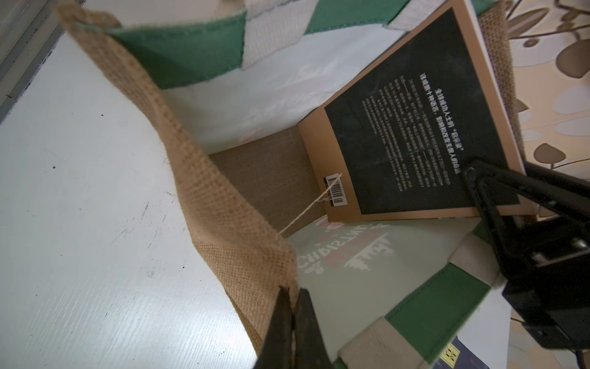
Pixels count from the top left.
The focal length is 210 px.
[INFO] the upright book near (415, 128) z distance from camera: 19.2 cm.
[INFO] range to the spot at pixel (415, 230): 20.9 cm.
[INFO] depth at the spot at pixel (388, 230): 22.8 cm.
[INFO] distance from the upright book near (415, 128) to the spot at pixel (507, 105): 6.3 cm.
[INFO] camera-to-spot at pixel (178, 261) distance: 26.7 cm.
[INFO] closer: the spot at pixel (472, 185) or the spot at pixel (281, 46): The spot at pixel (281, 46).
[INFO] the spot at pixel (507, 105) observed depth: 16.2 cm.
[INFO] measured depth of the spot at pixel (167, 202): 26.6 cm.
